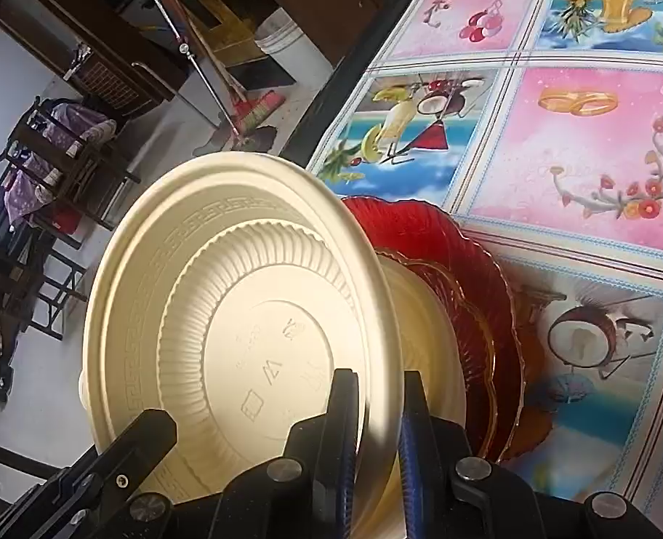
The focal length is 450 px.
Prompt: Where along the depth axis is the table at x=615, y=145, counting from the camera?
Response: 0.21m

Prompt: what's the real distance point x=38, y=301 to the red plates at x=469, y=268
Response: 3.55m

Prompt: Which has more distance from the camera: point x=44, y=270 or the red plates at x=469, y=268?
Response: Point x=44, y=270

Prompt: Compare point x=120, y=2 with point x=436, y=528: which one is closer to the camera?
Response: Point x=436, y=528

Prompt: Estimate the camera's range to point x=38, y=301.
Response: 2.88m

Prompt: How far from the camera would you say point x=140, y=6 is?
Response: 3.53m

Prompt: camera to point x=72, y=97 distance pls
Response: 3.70m

